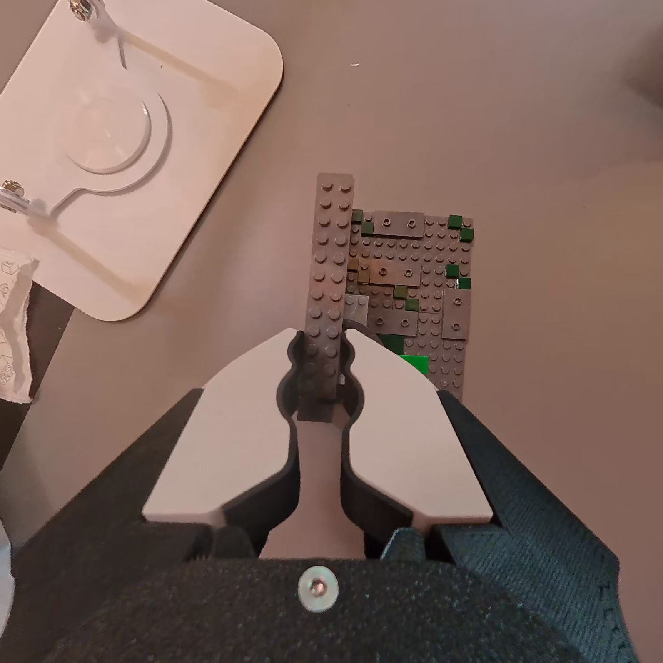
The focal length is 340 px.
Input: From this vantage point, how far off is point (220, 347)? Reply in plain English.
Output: The range from the camera to point (220, 347) is 8.9 in.
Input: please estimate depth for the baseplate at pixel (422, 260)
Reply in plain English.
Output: The baseplate at pixel (422, 260) lies at roughly 8.9 in from the camera.
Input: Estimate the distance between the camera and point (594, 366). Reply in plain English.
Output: Point (594, 366) sits 8.6 in from the camera.
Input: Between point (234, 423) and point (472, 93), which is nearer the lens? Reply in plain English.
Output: In the comparison between point (472, 93) and point (234, 423), the closer to the camera is point (234, 423).
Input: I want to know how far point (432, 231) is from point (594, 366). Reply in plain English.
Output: A straight line from point (432, 231) to point (594, 366) would be 5.3 in long.
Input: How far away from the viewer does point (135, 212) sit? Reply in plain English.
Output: The distance from the camera to point (135, 212) is 9.2 in.
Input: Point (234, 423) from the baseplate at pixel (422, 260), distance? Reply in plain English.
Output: Point (234, 423) and the baseplate at pixel (422, 260) are 7.1 in apart.
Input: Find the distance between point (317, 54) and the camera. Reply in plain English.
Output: The depth at point (317, 54) is 9.7 in.
